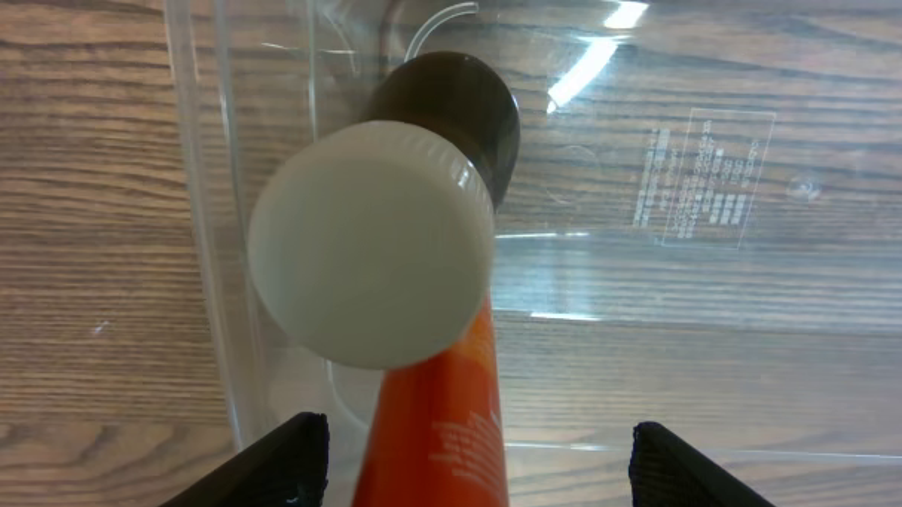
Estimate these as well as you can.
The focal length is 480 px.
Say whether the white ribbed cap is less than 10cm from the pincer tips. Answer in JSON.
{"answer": true}

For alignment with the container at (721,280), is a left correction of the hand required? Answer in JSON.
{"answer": false}

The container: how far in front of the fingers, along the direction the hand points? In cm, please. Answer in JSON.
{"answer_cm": 9.3}

